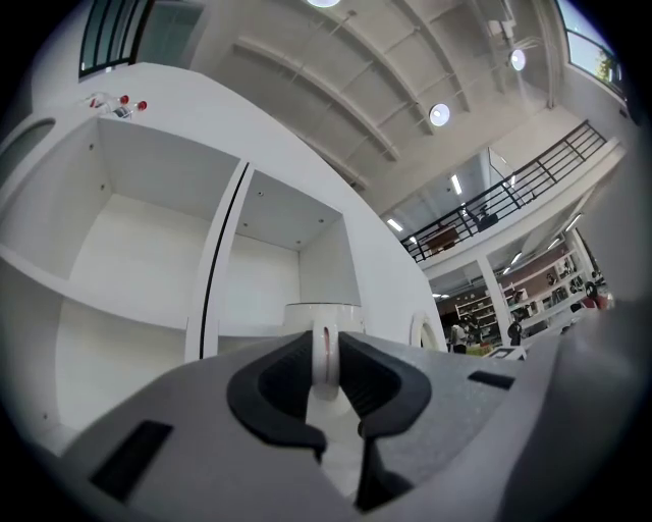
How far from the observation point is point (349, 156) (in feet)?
16.18

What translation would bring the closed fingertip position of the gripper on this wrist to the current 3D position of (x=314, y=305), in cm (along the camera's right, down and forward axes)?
(-1.6, -1.9, 0.1)

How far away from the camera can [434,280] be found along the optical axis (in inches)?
138.93

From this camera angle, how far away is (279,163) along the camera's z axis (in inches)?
31.42

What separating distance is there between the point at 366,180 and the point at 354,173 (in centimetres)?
65.5

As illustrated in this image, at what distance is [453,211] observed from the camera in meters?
3.33

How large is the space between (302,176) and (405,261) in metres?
1.30

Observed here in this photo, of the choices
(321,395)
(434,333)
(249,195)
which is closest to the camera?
(321,395)

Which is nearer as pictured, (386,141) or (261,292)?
(261,292)

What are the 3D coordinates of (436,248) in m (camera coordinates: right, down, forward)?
(2.990, -0.271, 3.613)

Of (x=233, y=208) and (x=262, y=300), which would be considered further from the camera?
(x=262, y=300)

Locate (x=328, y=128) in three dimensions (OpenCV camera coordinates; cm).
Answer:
(9.6, -411.0, 402.8)

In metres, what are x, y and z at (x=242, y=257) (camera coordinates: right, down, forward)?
(-0.249, -0.003, 0.430)

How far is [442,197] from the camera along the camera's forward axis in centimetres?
473.5

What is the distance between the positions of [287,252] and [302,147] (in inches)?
43.32

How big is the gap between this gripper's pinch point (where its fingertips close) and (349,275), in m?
0.25

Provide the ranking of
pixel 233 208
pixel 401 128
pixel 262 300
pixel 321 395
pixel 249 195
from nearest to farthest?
1. pixel 321 395
2. pixel 233 208
3. pixel 249 195
4. pixel 262 300
5. pixel 401 128

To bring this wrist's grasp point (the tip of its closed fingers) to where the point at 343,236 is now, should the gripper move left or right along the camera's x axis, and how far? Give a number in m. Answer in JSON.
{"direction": "right", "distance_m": 0.041}

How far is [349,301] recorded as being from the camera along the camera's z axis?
337 mm

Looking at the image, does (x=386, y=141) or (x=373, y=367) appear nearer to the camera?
(x=373, y=367)

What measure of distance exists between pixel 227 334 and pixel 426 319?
1297 mm

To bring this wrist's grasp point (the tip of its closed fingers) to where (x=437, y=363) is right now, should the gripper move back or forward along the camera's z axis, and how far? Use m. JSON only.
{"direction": "back", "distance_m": 0.056}

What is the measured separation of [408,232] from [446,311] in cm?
351.2

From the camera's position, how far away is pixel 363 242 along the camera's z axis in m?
1.03

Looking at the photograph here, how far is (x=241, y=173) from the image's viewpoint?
0.26 metres

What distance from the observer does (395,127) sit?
3.94 metres

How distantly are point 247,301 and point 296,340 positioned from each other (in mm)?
359
